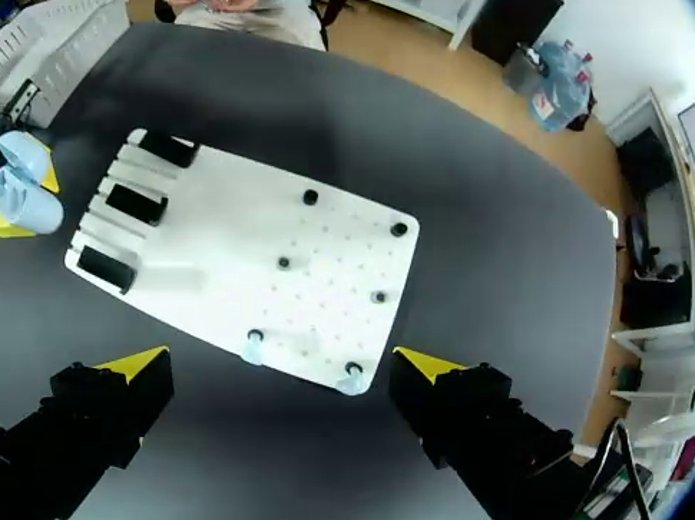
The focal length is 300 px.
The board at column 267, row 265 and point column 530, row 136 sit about 175.4 cm from each other.
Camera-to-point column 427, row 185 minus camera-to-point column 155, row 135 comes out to 7.6 cm.
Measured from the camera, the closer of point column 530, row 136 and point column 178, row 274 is point column 178, row 274.
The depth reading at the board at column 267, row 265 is 23.4 cm.
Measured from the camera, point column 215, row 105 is 26.1 cm away.
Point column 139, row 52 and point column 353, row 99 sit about 29.4 cm from each other.
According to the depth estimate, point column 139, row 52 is 25.8 cm from the camera.
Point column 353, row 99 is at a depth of 29.3 cm.
